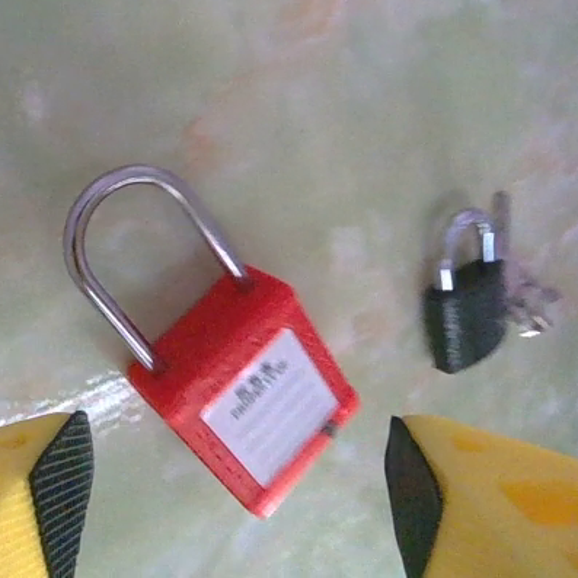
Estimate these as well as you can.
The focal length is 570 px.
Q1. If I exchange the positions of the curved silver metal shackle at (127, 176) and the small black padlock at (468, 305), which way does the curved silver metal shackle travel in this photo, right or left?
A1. Right.

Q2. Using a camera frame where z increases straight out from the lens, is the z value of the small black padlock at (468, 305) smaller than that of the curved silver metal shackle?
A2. No.

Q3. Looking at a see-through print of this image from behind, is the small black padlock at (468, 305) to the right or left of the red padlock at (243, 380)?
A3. Left.

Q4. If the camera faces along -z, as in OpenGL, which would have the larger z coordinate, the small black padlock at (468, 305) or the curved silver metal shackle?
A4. The curved silver metal shackle.

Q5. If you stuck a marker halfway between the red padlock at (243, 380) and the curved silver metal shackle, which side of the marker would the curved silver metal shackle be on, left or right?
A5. Left.

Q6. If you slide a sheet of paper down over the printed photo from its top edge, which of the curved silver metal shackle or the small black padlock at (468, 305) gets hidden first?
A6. The curved silver metal shackle.

